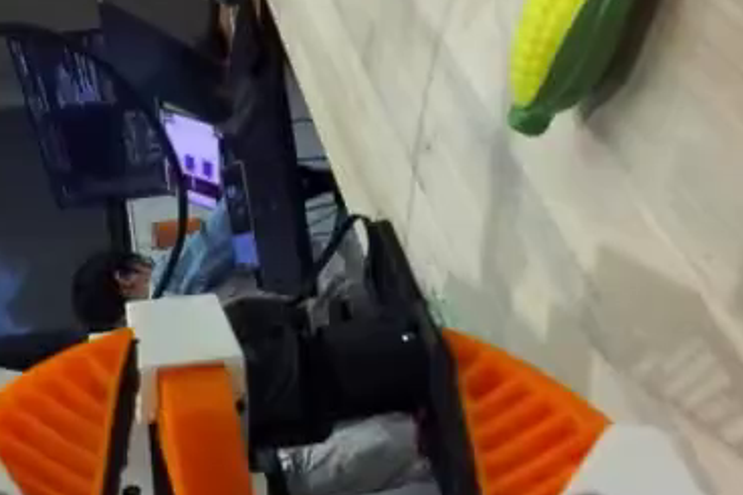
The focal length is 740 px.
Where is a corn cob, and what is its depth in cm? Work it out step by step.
Pixel: (588, 29)
Endpoints: (519, 16), (614, 55)
Size in pixels = sqrt((614 - 519)^2 + (55 - 16)^2) = 103 px
Real size: about 3.3 cm
Depth = focal length * real size / size in pixels = 740 * 3.3 / 103 = 23.7 cm
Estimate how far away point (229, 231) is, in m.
1.20
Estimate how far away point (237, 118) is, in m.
1.04
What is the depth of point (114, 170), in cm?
189.0
